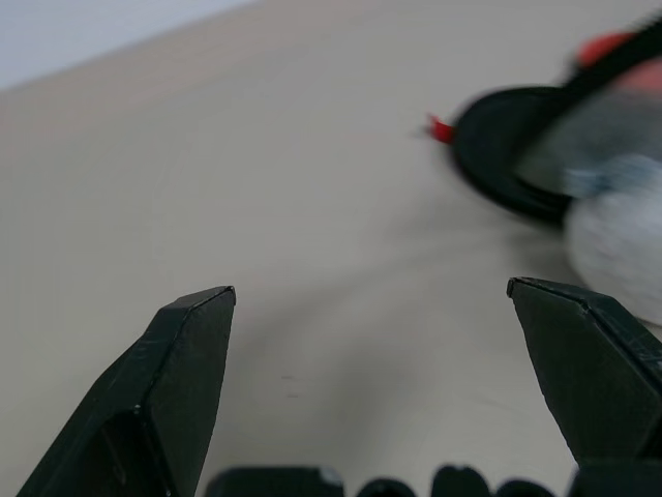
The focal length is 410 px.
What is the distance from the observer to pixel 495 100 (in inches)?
12.45

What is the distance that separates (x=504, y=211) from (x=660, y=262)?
102 millimetres

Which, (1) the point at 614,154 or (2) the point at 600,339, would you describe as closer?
(2) the point at 600,339

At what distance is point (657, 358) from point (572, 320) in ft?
0.055

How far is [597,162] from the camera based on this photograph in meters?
0.154

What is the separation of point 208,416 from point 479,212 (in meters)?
0.209

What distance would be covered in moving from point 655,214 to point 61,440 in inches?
7.29

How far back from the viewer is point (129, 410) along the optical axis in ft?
0.187

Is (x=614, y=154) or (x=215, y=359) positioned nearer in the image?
(x=215, y=359)

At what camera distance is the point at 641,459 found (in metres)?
0.062

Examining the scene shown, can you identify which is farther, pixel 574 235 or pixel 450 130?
pixel 450 130

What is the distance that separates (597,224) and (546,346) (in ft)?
0.320

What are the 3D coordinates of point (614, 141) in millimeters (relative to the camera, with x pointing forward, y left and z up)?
(144, -102, 39)

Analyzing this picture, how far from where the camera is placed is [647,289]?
0.156 metres

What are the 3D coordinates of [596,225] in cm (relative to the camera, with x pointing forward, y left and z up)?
(16.0, -10.5, 1.0)

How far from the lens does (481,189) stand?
25.8 centimetres

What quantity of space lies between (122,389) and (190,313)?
0.062 ft

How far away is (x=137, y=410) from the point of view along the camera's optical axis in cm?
5.7

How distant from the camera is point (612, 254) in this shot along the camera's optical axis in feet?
0.515

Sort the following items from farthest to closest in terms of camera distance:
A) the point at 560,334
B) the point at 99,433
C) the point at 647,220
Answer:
1. the point at 647,220
2. the point at 560,334
3. the point at 99,433

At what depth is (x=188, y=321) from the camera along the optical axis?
0.074 m

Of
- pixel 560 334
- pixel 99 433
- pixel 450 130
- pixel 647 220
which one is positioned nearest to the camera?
pixel 99 433

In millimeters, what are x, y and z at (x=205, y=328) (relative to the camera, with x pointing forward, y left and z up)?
(81, 25, -16)
